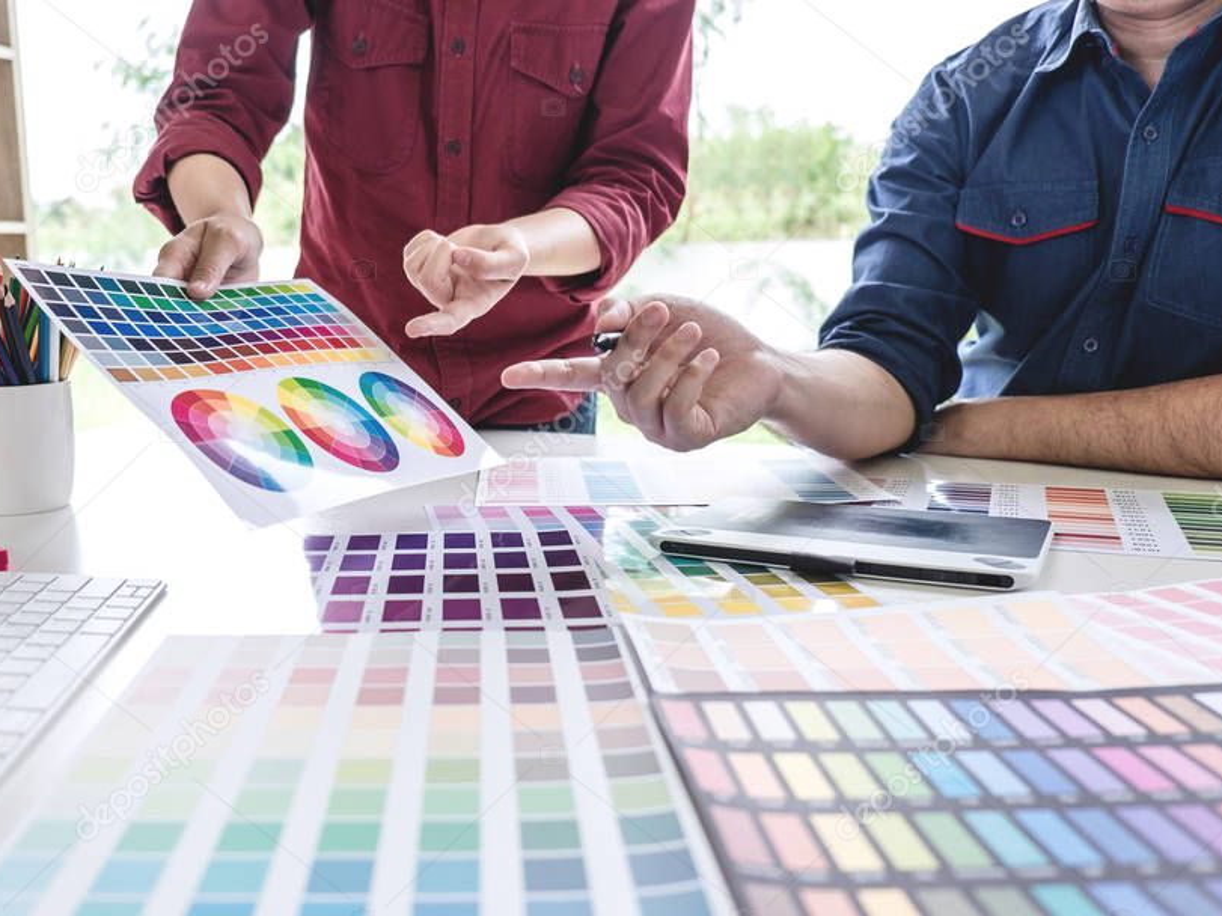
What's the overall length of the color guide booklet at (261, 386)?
Roughly 0.314 m at its longest.
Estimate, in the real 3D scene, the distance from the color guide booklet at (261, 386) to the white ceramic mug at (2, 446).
That's roughly 0.162 m.
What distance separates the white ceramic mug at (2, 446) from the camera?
I'd estimate 0.865 m.
